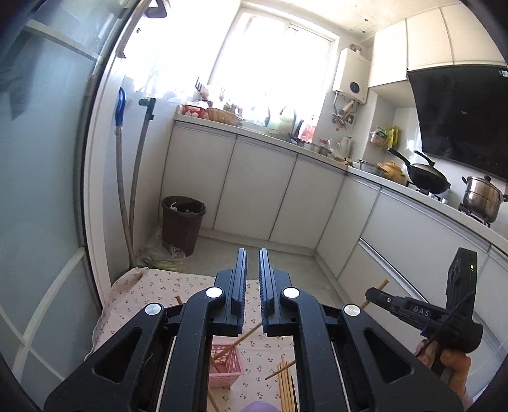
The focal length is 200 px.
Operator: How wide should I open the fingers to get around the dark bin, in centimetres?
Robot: 21.3 centimetres
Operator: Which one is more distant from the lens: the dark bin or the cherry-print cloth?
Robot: the dark bin
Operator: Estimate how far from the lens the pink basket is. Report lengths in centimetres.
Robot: 30.3 centimetres
